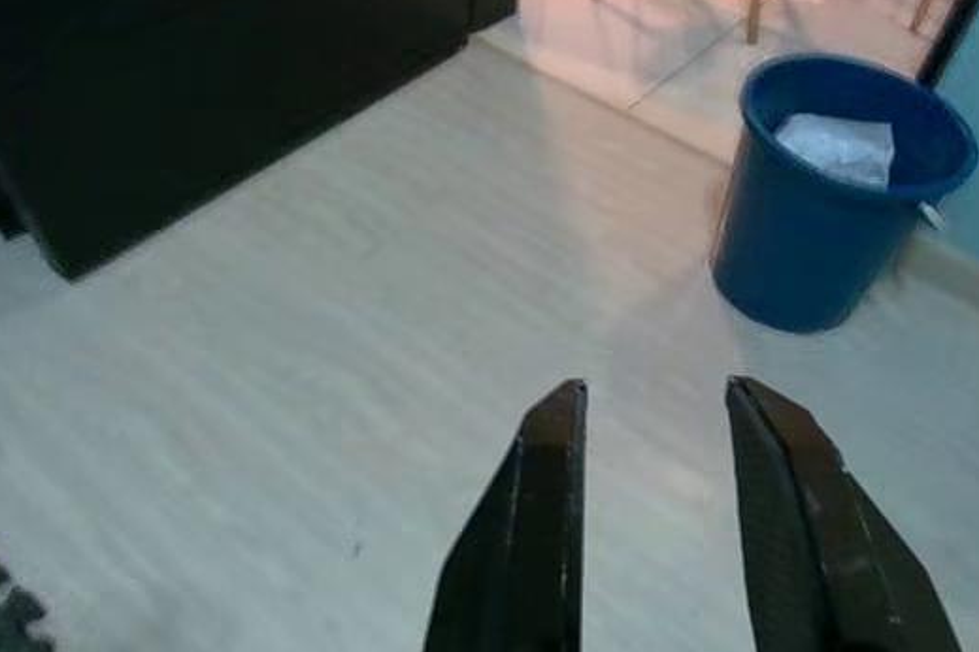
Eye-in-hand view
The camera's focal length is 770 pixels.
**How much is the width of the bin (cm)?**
23.7 centimeters.

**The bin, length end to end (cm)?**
35.6 centimeters.

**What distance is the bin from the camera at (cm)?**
90.1 centimeters.

